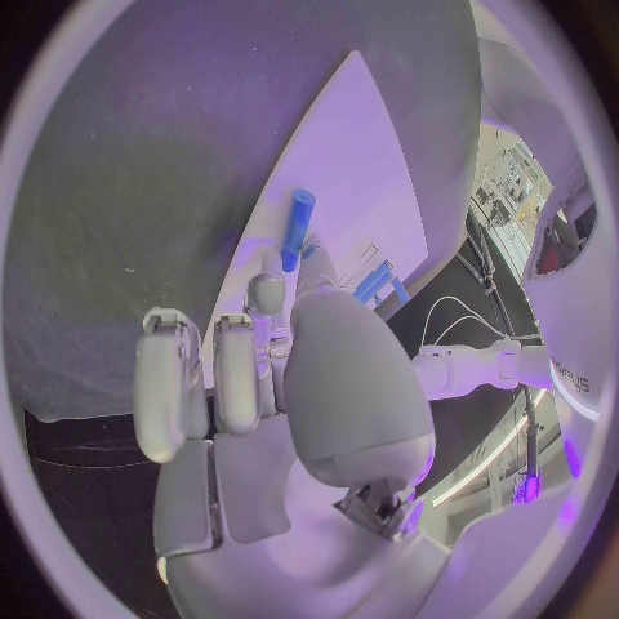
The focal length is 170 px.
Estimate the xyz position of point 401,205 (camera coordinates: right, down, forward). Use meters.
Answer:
(0.106, -0.089, 0.157)

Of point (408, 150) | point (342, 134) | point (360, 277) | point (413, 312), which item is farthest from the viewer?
point (413, 312)

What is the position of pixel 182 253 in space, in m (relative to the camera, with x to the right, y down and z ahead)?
(-0.079, -0.029, 0.096)

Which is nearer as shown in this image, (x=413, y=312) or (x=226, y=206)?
(x=226, y=206)

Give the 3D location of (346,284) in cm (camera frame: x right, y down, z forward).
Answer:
(5.2, -2.3, 20.6)

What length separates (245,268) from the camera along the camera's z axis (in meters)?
0.129

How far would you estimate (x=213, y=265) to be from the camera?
0.383ft

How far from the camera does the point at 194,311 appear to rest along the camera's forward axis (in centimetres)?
13.9

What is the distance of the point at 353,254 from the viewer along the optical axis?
179 mm

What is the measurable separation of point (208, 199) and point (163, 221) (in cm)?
2.8

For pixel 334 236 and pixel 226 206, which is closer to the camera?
pixel 226 206

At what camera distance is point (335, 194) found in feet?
0.376

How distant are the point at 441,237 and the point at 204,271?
0.441m

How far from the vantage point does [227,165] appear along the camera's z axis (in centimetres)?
7.4

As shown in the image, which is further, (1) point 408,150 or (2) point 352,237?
(2) point 352,237

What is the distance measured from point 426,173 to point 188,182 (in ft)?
0.699

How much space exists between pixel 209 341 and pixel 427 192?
11.60 inches

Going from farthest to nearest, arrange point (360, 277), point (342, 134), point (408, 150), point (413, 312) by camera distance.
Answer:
1. point (413, 312)
2. point (360, 277)
3. point (408, 150)
4. point (342, 134)

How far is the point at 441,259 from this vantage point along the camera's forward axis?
0.467 meters

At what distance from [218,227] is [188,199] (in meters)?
0.025

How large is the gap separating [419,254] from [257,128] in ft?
1.140

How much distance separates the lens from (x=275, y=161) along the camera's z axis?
8.5 centimetres

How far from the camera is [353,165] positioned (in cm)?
10.2
